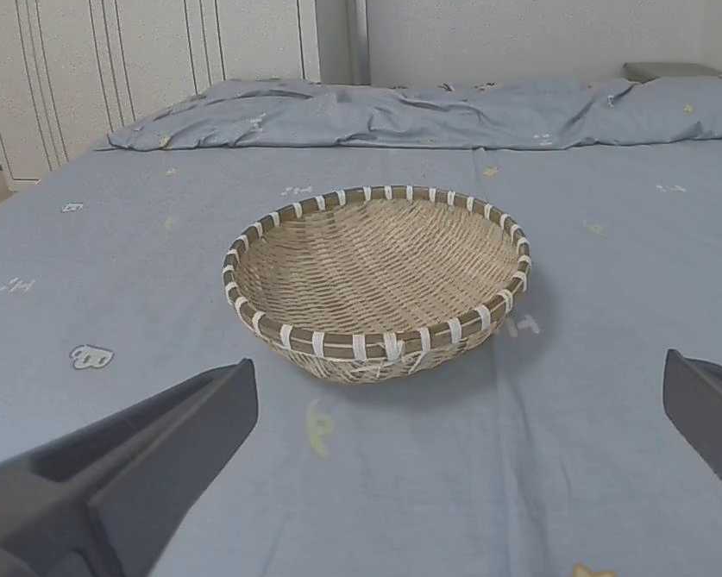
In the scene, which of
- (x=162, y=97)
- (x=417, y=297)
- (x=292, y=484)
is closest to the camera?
(x=292, y=484)

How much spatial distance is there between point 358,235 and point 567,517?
1.209ft

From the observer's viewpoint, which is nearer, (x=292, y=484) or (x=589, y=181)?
(x=292, y=484)

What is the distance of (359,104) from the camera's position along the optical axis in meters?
0.93

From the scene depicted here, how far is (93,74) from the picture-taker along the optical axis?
144.2 cm

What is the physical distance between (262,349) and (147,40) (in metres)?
1.40

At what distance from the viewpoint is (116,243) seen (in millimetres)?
631

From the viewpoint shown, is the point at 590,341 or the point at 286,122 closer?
the point at 590,341

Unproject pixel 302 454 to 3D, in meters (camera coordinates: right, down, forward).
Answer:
(-0.045, 0.123, 0.345)

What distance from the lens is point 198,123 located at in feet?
3.23

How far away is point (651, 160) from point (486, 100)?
0.40 metres

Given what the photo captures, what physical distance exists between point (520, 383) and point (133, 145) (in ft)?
3.30

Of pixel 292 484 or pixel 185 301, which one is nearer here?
pixel 292 484

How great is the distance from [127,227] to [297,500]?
0.53m

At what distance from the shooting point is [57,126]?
5.257 feet

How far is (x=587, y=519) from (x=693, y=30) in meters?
2.10

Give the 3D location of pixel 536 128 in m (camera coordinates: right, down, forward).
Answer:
(0.345, -0.309, 0.803)

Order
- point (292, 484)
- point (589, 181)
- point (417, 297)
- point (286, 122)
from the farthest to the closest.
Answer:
1. point (286, 122)
2. point (589, 181)
3. point (417, 297)
4. point (292, 484)

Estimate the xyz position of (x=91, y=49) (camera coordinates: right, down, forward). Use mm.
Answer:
(-1021, -768, 1385)

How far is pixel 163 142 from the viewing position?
98.5 cm

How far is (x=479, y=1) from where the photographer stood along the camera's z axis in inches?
59.09

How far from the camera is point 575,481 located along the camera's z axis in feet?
0.95

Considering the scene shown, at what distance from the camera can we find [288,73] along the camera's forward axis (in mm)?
1346
